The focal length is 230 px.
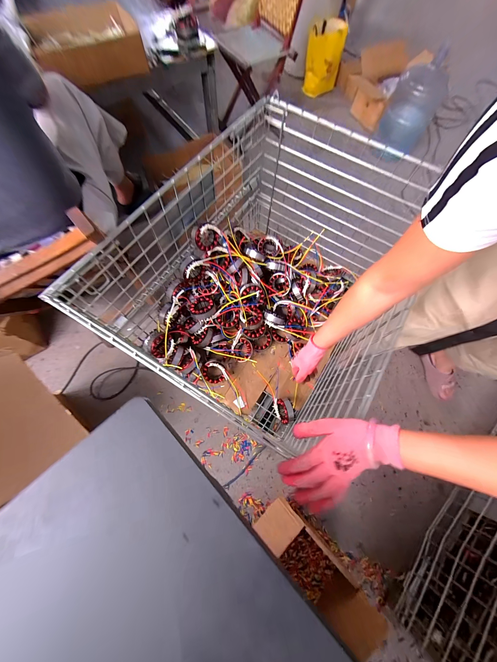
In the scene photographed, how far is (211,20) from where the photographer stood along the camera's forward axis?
169.1cm

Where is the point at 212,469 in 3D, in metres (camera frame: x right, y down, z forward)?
(-0.135, 0.525, 0.883)

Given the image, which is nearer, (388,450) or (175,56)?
(388,450)

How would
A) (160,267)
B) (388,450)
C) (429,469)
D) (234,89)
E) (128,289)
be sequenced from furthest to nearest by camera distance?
(234,89) → (160,267) → (128,289) → (388,450) → (429,469)

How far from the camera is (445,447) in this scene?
11.46 inches

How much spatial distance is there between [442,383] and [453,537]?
539mm

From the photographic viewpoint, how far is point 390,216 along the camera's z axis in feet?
2.46

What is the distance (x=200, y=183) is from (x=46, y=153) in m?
0.34

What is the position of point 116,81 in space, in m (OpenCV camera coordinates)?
(-0.434, -0.820, 0.763)

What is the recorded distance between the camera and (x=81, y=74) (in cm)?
71.1

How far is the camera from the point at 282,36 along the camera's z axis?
1.09 metres

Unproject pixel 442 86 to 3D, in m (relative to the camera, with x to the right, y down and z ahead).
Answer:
(0.996, -1.258, 1.193)

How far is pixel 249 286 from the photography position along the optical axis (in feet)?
2.71

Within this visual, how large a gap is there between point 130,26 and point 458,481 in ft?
4.92

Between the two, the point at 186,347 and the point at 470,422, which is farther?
the point at 470,422

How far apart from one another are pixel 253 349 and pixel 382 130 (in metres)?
1.46

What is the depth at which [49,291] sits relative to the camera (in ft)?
1.45

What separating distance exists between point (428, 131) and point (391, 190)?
1271 mm

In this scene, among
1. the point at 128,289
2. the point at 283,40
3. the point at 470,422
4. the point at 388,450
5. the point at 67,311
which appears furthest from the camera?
the point at 283,40

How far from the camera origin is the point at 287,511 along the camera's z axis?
76.0cm

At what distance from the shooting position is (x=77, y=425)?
0.58m

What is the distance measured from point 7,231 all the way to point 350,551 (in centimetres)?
137.1

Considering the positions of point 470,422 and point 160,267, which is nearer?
point 160,267
